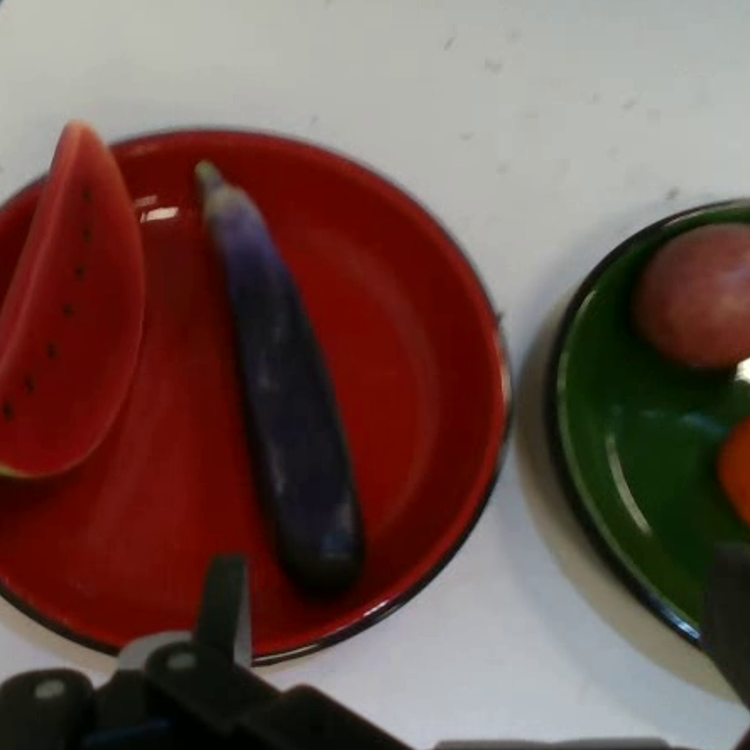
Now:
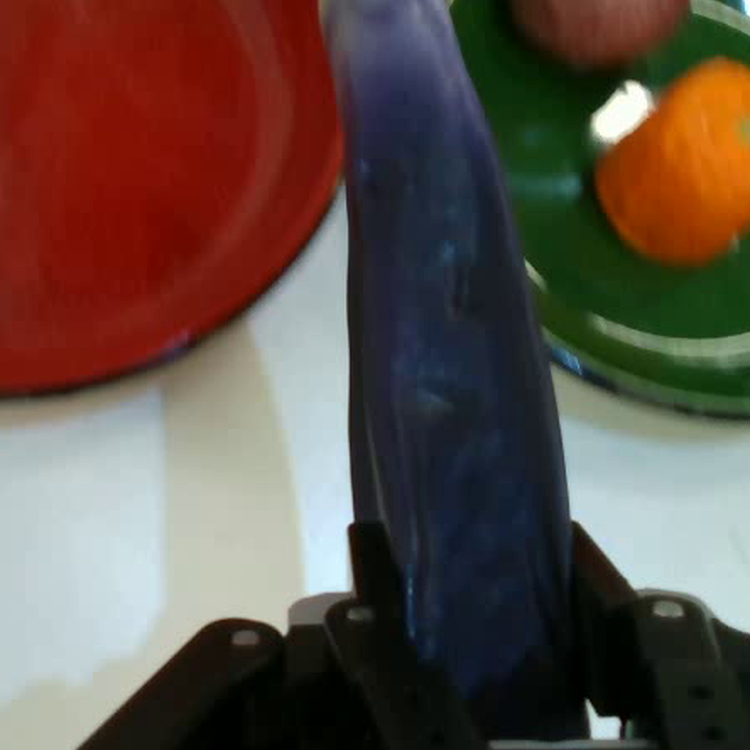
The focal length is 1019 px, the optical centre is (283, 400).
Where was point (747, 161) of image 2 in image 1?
out of view
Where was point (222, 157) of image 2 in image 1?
[384, 442]
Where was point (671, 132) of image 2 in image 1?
out of view
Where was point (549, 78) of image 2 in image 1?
[671, 374]
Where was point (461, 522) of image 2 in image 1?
out of view
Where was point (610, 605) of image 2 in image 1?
on the gripper
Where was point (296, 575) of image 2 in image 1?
out of view
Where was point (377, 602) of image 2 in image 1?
on the gripper
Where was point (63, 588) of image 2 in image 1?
out of view
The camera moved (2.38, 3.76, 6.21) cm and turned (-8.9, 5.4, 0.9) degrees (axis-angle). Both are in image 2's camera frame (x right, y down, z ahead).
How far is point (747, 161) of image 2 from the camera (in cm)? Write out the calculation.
Match in image 1: out of view, so can't triangulate
Estimated depth ≈ 32.6 cm
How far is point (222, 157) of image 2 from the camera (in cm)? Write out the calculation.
Match in image 1: (384, 442)
Lens distortion: small
Corrected for the turn = (384, 442) rotated by (8.9, -5.4, -0.9) degrees = (287, 282)
Parallax in y = 282 − 157 = 125 px
Pixels from centre = 282 − 400 = -118 px
Depth = (focal length × move down − pixels from centre × move ahead) / parallax = (1019 × 3.76 − (-118) × 6.21) / 125 = (3831.44 − (-732.78)) / 125 = 4564.22 / 125 = 36.5 cm
